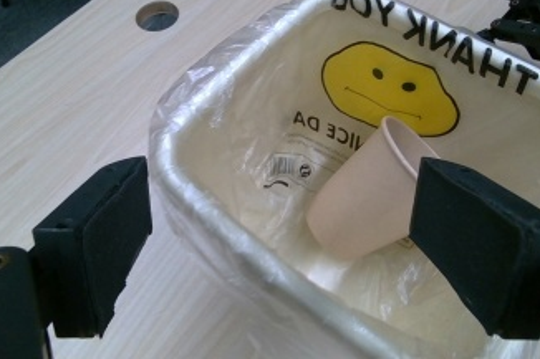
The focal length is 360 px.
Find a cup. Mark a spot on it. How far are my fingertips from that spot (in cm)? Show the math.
Where the fingertips would meet: pixel (282, 184), depth ≈ 11.4 cm
Cup: pixel (358, 215), depth ≈ 22.8 cm
Forward = object depth − fingertip depth = 22.8 − 11.4 = 11.4 cm
Right of the fingertips ≈ 5.8 cm
Down from the fingertips ≈ 2.7 cm
Distance = √(forward² + right² + down²) = √(11.4² + 5.8² + 2.7²) = 13.1 cm
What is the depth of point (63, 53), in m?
0.389
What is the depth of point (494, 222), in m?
0.072
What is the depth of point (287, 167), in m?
0.292
